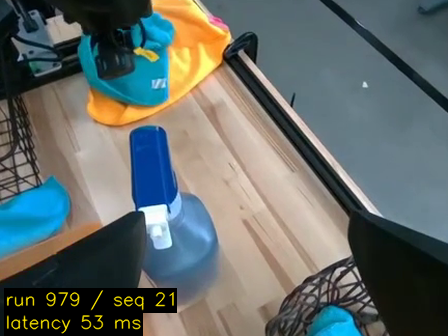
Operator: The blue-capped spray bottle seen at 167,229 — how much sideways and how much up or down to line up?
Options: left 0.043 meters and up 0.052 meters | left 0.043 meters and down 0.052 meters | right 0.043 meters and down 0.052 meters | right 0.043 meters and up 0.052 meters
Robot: left 0.043 meters and down 0.052 meters
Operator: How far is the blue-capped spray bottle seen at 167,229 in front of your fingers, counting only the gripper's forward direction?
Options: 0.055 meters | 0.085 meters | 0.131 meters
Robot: 0.085 meters
